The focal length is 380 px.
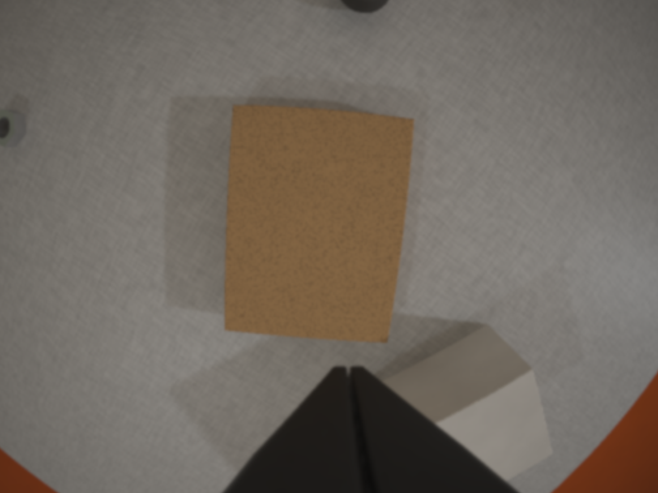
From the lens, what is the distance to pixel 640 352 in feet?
1.097

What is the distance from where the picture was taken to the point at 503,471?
254 millimetres

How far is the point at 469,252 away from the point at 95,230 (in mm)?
314

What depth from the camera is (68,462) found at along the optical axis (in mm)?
337

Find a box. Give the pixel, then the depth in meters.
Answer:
(315, 222), 0.260 meters

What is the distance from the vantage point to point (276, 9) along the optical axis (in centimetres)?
25.5

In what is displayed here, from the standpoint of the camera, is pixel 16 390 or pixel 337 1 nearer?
pixel 337 1

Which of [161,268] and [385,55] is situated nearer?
[385,55]

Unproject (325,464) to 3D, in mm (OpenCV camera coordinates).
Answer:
(0, 37, 57)

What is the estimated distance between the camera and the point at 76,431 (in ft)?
1.072

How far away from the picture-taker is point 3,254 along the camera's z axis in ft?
0.929

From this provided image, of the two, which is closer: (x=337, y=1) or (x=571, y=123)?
(x=337, y=1)

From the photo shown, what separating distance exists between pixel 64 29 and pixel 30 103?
0.075 m

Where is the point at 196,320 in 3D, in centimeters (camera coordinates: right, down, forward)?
(-11.1, 6.2, 30.4)

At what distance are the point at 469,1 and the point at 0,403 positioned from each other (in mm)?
655

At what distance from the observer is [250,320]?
273 millimetres

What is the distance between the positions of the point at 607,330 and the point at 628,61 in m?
0.274

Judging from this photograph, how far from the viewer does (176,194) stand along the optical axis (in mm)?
282
